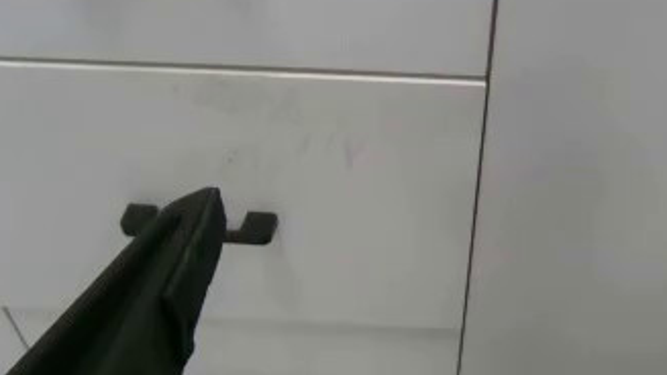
Which sits further from the lens, pixel column 466, row 373 or the drawer fronts at column 168, row 178? Pixel column 466, row 373
Report the point-to-point distance between the drawer fronts at column 168, row 178 and pixel column 47, row 288. Give it in centimetres. About 17.4 centimetres
How far off is pixel column 476, row 7 from whoever took this picture? Give it in centimetres. About 36.6 centimetres
Is pixel column 466, row 51 set back farther from the camera than pixel column 604, row 355? (yes/no) No
Given 20 centimetres, is pixel column 268, row 229 nearer the camera than that? (yes/no) No
What's the depth to pixel column 366, row 164? Give it in centimetres. About 43.9 centimetres
From where this photo was taken, how far away is pixel column 47, row 288? Give it in centimetres. About 57.0 centimetres
